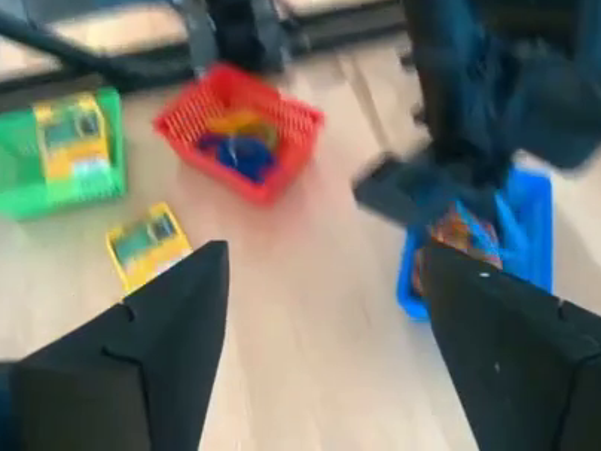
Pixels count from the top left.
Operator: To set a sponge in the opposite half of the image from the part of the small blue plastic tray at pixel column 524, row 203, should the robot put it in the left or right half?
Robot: Left
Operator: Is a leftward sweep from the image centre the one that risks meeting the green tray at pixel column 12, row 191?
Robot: Yes
